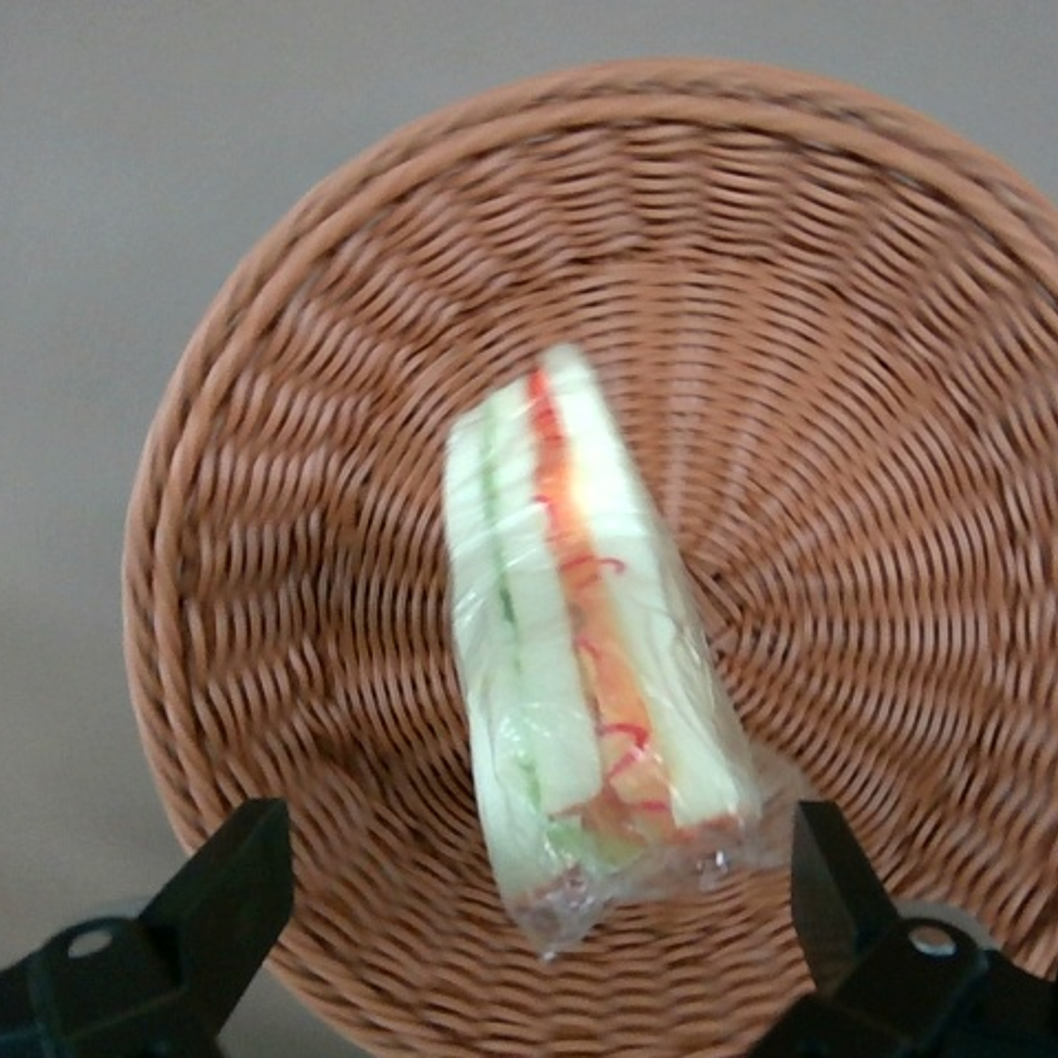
<question>Does the plastic-wrapped triangular sandwich @ (571, 660) surpass 3.3 inches in width?
a: No
b: Yes</question>
<answer>a</answer>
<question>In this picture, how far from the camera is the plastic-wrapped triangular sandwich @ (571, 660)?
a: 7 inches
b: 13 inches</question>
<answer>a</answer>
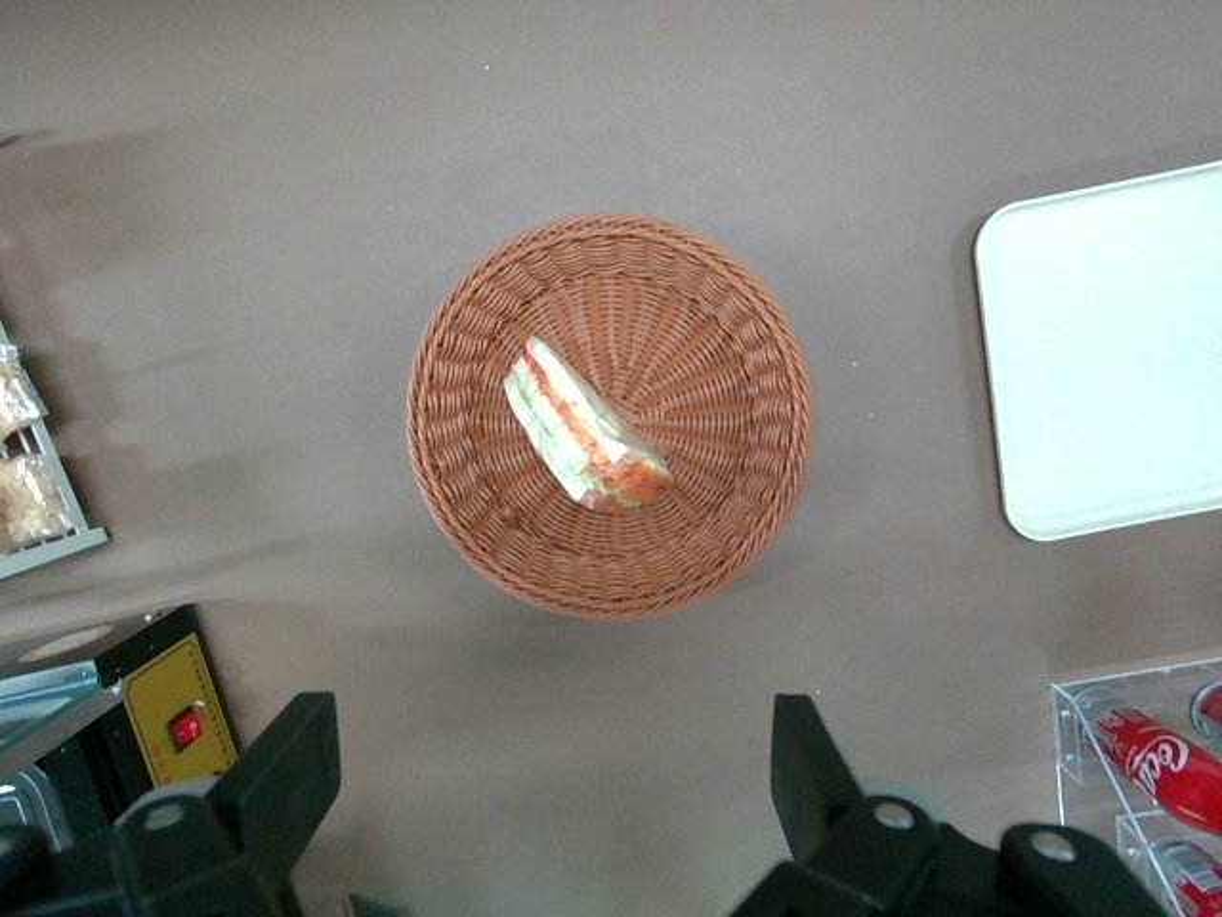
<question>Does the small triangular white-bread sandwich @ (583, 428) surpass 4 inches in width?
a: Yes
b: No</question>
<answer>b</answer>
<question>In this picture, how far from the camera is the small triangular white-bread sandwich @ (583, 428)?
a: 9 inches
b: 19 inches</question>
<answer>b</answer>
